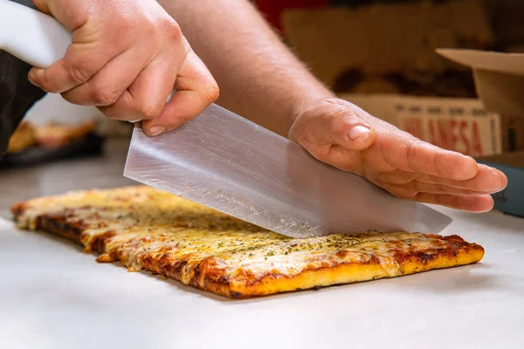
the metal blade seen at 268,181 grasp width: 7.4 centimetres
the rectangular pizza seen at 228,245 actual length: 36.4 centimetres
the metal blade seen at 268,181 length estimate: 26.3 centimetres
camera-to-metal blade seen at 268,181 distance: 91.9 centimetres
